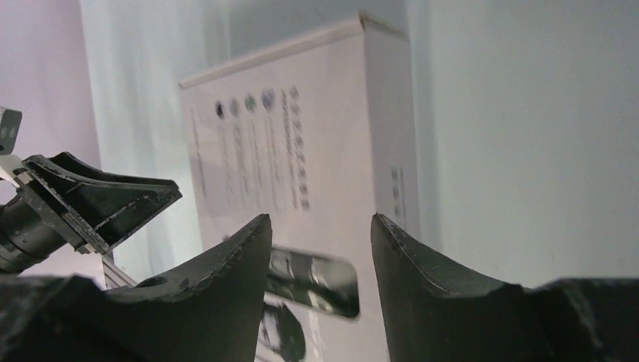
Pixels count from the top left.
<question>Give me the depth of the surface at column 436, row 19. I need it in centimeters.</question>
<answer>21.5</answer>
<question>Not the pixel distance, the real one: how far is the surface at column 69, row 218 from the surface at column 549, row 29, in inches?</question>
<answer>15.2</answer>
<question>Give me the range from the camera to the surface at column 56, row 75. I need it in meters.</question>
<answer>0.636</answer>
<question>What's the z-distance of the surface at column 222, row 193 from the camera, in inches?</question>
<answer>11.6</answer>
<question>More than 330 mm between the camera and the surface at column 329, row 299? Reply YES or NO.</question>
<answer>NO</answer>
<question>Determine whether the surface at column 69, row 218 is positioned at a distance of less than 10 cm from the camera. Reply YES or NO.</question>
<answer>NO</answer>
